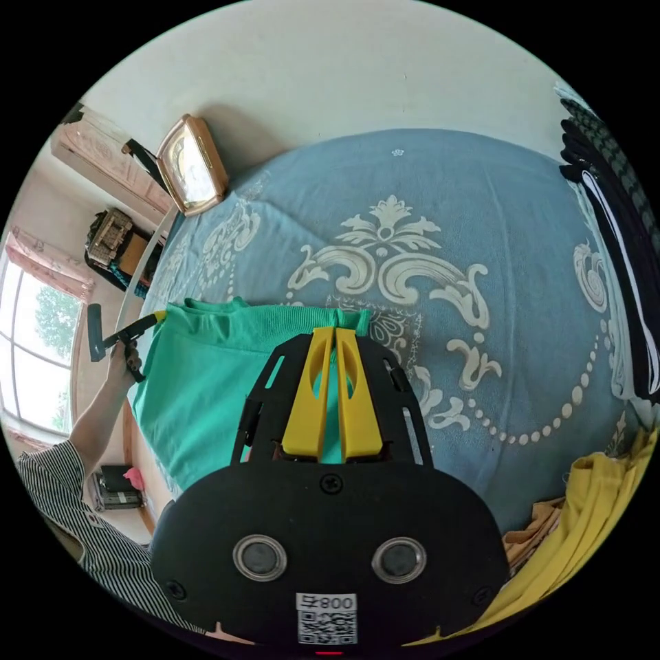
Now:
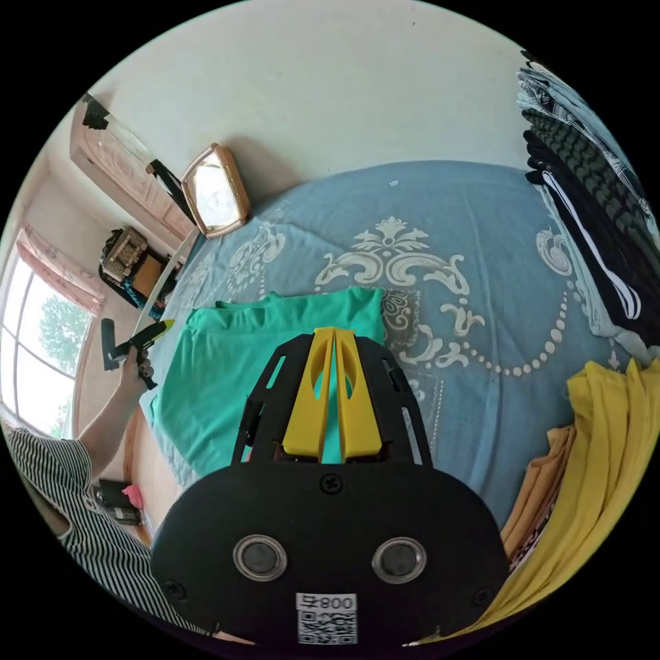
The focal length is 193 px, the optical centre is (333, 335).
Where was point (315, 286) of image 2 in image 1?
[288, 290]
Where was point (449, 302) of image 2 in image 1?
[459, 336]
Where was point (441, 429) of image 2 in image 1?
hidden
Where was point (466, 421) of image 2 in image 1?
hidden
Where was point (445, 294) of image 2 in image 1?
[456, 324]
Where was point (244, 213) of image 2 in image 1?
[221, 188]
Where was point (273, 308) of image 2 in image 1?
[238, 319]
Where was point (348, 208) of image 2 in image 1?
[336, 183]
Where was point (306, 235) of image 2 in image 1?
[282, 218]
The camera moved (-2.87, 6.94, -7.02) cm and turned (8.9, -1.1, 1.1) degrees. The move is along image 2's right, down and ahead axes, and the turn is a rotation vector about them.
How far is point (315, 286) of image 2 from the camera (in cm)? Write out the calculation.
In image 1: (288, 290)
Lens distortion: small
With the camera's turn undone = (288, 290) rotated by (-8.9, 1.1, -1.1) degrees = (292, 322)
Disparity in y = 322 - 286 = 36 px
Pixels from centre = 322 - 335 = -13 px
Depth = (focal length × move down - pixels from centre × move ahead) / disparity = (193 × 6.94 - (-13) × (-7.02)) / 36 = (1339.42 - 91.26) / 36 = 1248.16 / 36 = 34.7 cm
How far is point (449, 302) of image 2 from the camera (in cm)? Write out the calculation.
In image 1: (459, 336)
Lens distortion: too large to triangulate
Depth ≈ 23.2 cm
